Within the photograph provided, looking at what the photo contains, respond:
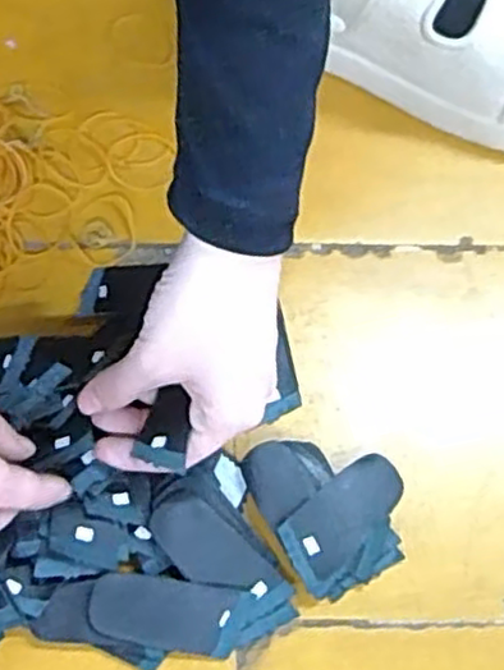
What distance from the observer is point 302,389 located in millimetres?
453

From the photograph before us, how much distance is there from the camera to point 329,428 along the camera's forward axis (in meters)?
0.45

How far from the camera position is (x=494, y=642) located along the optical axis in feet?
1.35

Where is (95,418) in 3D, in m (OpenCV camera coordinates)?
(-0.074, 0.040, 0.397)

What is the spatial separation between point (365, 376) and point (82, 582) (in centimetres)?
18.3

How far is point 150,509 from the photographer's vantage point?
0.41m

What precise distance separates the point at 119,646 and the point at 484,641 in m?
0.17

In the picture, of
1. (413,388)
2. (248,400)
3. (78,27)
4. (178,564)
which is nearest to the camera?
(248,400)

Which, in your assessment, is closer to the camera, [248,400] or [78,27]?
[248,400]

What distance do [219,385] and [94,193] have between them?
182 mm

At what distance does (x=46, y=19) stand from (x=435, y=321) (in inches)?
12.06

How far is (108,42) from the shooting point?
530 millimetres

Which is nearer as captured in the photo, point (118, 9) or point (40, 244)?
point (40, 244)

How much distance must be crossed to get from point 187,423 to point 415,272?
0.589 feet

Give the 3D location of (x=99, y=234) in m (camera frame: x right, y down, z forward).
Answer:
(-0.087, -0.057, 0.474)

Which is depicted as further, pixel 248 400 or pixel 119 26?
pixel 119 26

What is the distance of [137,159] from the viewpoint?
494 millimetres

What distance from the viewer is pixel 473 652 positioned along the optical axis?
0.41 m

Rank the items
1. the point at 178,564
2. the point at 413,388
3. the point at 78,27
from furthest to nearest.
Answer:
the point at 78,27 → the point at 413,388 → the point at 178,564

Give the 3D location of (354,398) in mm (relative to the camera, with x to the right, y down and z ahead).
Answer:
(55, 34, 459)

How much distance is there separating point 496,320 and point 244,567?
0.20 m

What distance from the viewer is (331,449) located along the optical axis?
44.7 centimetres

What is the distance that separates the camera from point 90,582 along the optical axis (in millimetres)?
398
